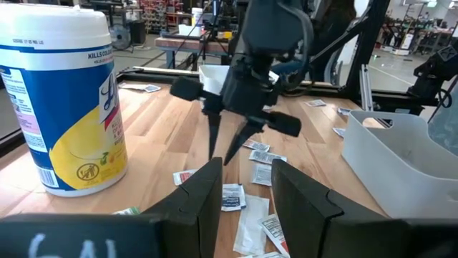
<question>How far does the arm still need to advance before the fingertips are even with the white bin near <404, 168>? Measure in millimetres.</question>
<answer>It's 144 millimeters.</answer>
<question>Side of the white bin near <404, 168> with respect to the end effector: left or right?</question>
<answer>Right.</answer>
